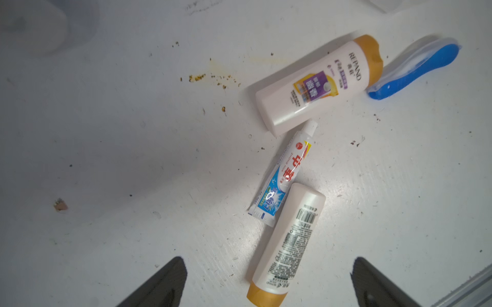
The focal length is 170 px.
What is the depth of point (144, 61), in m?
0.15
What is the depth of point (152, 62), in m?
0.15
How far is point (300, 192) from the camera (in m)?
0.16
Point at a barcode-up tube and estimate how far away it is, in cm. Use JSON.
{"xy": [287, 244], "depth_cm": 16.5}
